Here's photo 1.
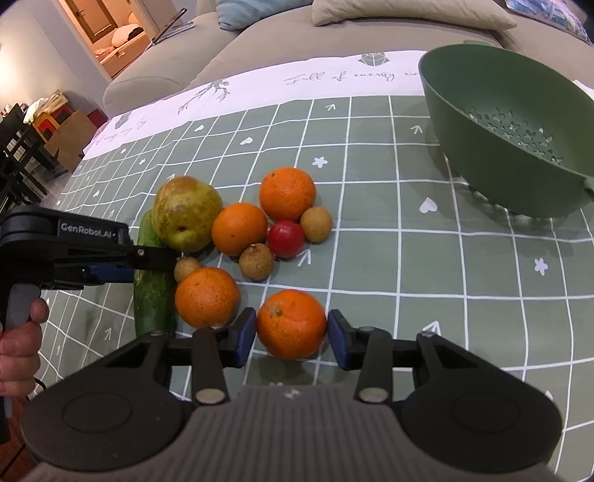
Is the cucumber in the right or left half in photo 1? left
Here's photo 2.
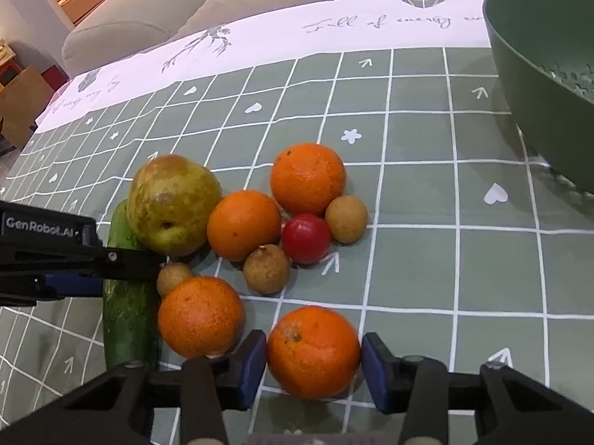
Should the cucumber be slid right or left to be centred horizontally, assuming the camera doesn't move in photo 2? right
